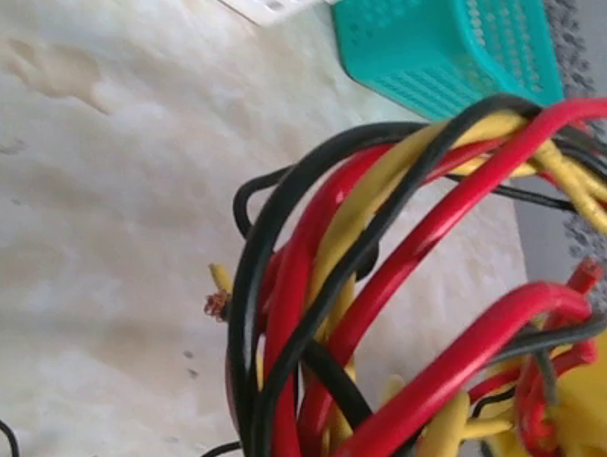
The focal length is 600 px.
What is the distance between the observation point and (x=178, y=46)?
313mm

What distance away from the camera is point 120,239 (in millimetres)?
253

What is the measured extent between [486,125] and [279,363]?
40 millimetres

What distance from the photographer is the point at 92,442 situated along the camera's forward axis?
218mm

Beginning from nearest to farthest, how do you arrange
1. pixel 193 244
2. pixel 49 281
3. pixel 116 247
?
1. pixel 49 281
2. pixel 116 247
3. pixel 193 244

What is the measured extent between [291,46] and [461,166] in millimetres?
341

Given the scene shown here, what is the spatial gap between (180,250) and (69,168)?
6.1cm

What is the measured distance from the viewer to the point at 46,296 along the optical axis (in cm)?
22.0

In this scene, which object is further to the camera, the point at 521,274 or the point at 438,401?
the point at 521,274

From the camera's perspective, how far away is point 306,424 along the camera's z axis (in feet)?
0.221

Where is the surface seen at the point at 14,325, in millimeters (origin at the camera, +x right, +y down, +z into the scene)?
(-100, 34, 207)

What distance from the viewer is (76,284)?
0.759 ft

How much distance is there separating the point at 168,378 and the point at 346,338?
7.95 inches

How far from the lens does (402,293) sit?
1.439 ft

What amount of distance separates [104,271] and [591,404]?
188 millimetres

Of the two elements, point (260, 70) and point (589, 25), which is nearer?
point (260, 70)

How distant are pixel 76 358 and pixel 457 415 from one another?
0.632 feet

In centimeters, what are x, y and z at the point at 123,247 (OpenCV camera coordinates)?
(-7.5, 0.8, 25.3)

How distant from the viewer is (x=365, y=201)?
0.231 feet

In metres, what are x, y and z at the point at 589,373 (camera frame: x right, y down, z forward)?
(0.059, 0.030, 0.120)

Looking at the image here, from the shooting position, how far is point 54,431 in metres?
0.207

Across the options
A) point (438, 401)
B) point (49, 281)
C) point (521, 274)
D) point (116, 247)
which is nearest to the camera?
point (438, 401)

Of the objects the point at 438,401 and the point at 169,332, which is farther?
the point at 169,332
